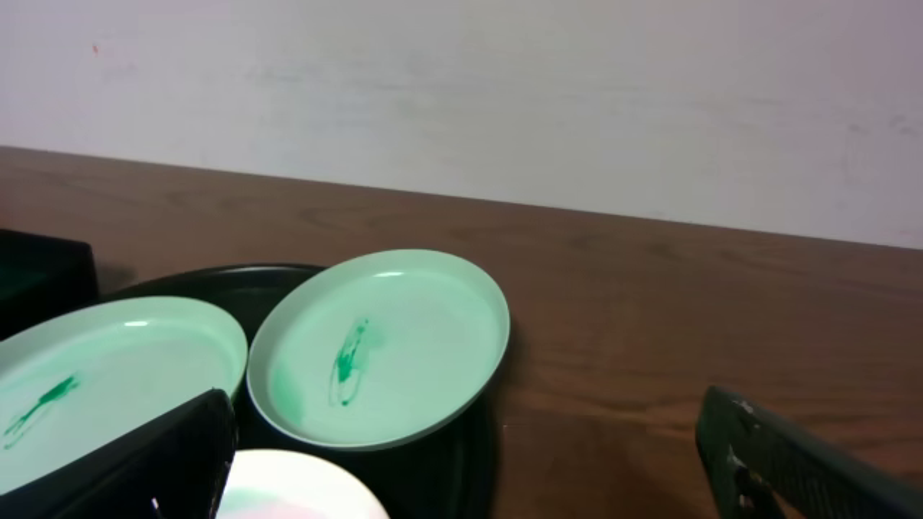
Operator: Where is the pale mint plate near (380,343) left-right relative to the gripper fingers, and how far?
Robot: Just about 2 inches to the left.
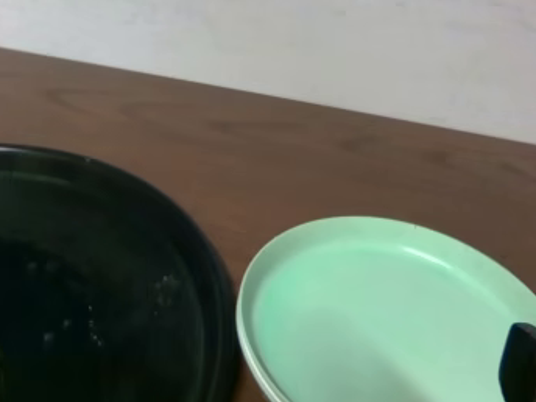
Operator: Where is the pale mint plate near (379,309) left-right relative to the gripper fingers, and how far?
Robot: Just about 3 inches to the right.
